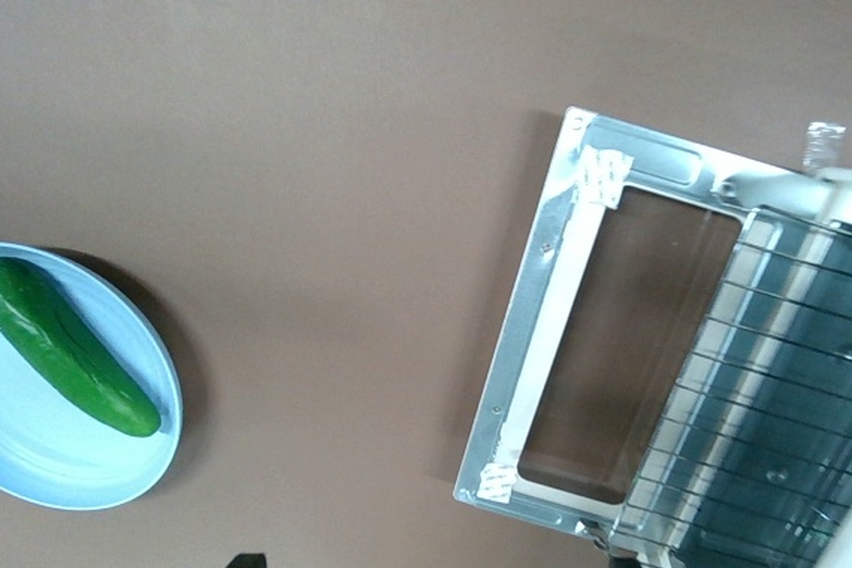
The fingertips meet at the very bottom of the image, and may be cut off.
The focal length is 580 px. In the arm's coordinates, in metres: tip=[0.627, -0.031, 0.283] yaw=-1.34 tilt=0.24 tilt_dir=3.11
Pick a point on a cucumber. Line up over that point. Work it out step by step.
Cucumber: at (41, 325)
Spot straight below the gripper: (496, 295)
Gap right in the picture ≈ -0.330 m
Gap up in the picture ≈ -0.010 m
Picture right, in the arm's axes = (cos(yaw), sin(yaw)) = (cos(-1.34), sin(-1.34)) = (0.229, -0.973)
Picture up, in the arm's axes = (-sin(yaw), cos(yaw)) = (0.973, 0.229)
Move = gap right · picture right + gap up · picture up = -0.330 · (0.229, -0.973) + (-0.010) · (0.973, 0.229) = (-0.085, 0.319) m
Target = tip + move = (0.627, -0.031) + (-0.085, 0.319) = (0.542, 0.288) m
Distance to move = √((-0.085)² + 0.319²) = 0.330 m
Lined up before the move (within 0.02 m)? 0.330 ≥ 0.02, so no
